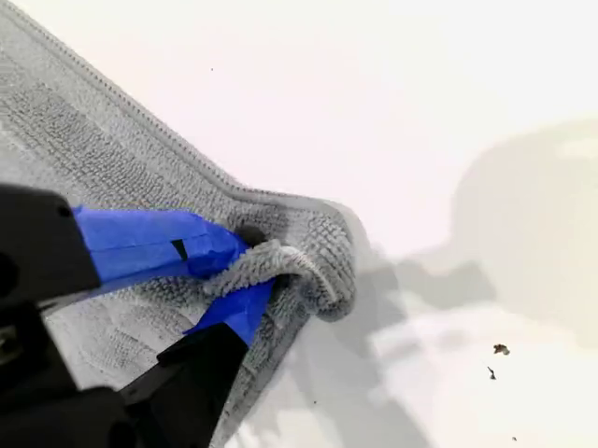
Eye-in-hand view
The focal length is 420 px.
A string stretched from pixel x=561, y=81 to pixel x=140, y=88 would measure 4.7 inches.
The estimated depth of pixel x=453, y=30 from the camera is 4.0 inches.
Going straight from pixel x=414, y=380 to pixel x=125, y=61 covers 5.5 inches.
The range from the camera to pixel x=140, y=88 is 5.4 inches.
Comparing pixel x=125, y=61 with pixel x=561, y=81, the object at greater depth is pixel x=125, y=61.
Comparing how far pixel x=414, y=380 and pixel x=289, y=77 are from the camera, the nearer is pixel x=289, y=77.
